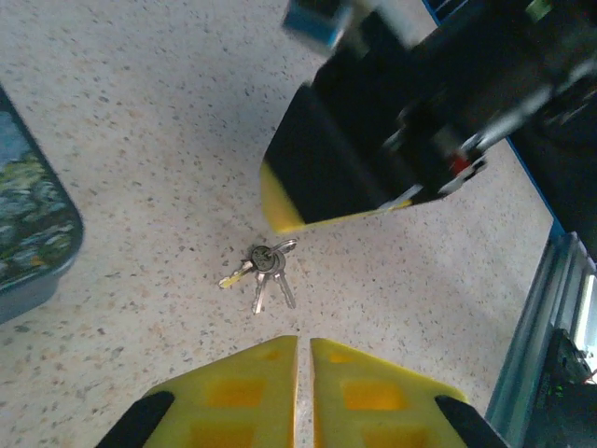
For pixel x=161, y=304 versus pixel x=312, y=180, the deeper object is pixel x=161, y=304.
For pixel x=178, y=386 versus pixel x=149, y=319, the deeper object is pixel x=149, y=319.
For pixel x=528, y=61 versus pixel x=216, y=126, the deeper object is pixel x=216, y=126.
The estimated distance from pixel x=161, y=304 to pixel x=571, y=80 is 202 millimeters.
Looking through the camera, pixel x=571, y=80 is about 135 millimeters away.
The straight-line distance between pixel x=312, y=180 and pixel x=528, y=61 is 90 millimeters.
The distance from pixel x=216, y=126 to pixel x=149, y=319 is 128 millimeters.
